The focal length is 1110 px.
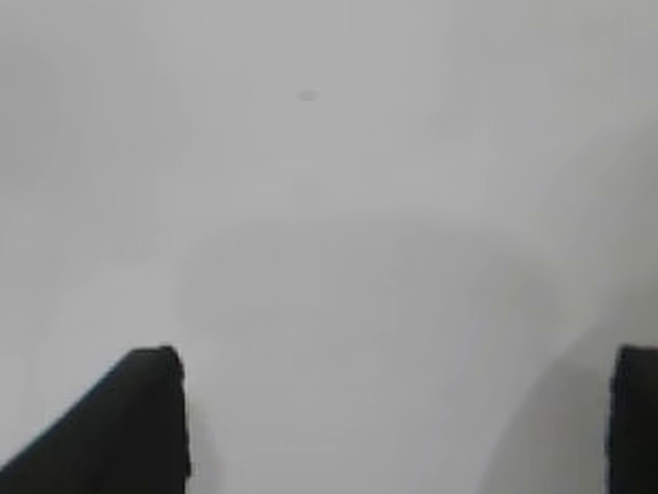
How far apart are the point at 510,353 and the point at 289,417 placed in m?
0.07

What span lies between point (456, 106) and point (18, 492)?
24.7cm

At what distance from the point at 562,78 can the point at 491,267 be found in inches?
2.91

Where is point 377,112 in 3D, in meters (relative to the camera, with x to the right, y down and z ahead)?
(0.014, -0.038, 0.311)

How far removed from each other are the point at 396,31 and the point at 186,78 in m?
0.07

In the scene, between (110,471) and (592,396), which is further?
(592,396)

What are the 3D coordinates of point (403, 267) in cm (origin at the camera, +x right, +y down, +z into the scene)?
(2.0, 0.5, 29.9)

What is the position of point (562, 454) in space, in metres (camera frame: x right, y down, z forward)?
(0.063, 0.056, 0.301)

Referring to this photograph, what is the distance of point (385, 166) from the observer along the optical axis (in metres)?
0.31

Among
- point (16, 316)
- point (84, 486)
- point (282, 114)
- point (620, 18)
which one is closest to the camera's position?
point (84, 486)

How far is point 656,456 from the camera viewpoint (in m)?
0.10

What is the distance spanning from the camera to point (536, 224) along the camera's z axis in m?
0.32

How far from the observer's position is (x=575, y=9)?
0.36m

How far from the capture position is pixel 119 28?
0.937ft

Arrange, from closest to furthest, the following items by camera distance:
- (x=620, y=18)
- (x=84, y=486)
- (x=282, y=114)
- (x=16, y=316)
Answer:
(x=84, y=486)
(x=16, y=316)
(x=282, y=114)
(x=620, y=18)

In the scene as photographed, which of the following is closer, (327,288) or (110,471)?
(110,471)

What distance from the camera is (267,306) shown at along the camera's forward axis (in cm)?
27.9

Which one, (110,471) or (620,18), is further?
(620,18)

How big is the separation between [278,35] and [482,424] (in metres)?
0.12

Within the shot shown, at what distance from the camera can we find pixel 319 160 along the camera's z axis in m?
0.30

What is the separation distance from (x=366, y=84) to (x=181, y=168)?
0.06 metres

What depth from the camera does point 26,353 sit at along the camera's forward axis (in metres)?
0.25

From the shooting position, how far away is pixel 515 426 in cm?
29.8
